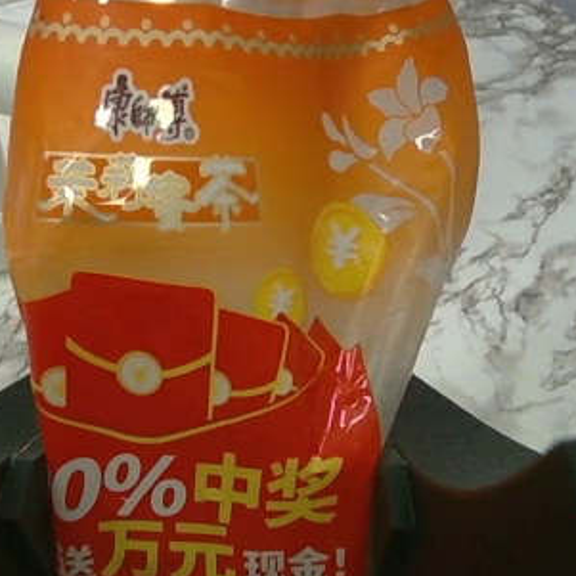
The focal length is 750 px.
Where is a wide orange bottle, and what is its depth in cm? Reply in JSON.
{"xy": [243, 169], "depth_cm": 7.4}
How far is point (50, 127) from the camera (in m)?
0.07
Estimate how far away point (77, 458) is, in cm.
7.6
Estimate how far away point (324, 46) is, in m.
0.08
